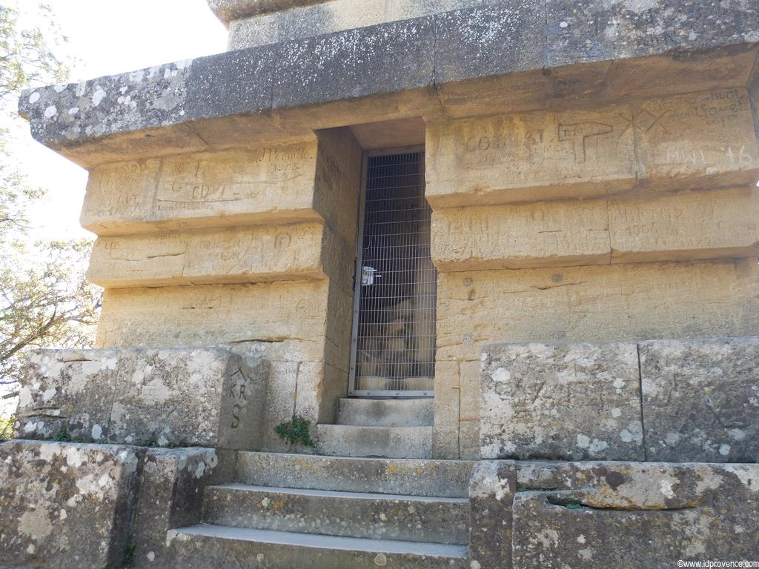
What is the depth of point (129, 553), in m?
2.992
